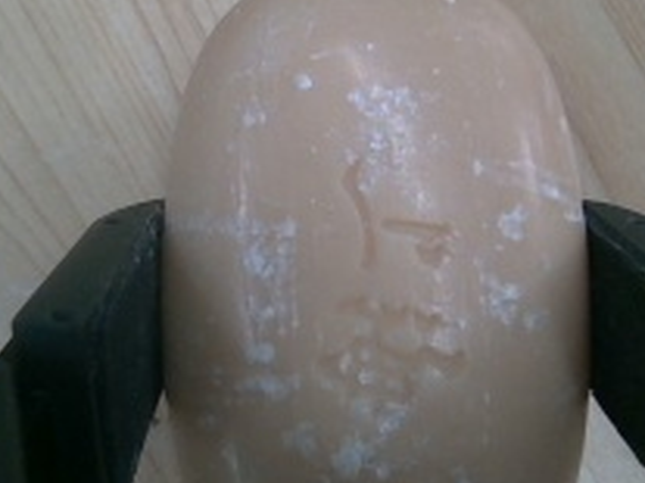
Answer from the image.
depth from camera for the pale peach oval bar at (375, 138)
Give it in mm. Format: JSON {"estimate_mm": 78}
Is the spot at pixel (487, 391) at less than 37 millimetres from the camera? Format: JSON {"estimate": false}
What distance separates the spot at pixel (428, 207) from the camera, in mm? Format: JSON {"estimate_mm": 76}
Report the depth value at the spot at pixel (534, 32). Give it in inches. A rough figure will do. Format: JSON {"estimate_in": 5}
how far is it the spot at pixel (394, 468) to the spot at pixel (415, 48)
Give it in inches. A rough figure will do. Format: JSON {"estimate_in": 2}
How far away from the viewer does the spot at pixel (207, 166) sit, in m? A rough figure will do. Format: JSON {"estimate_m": 0.08}
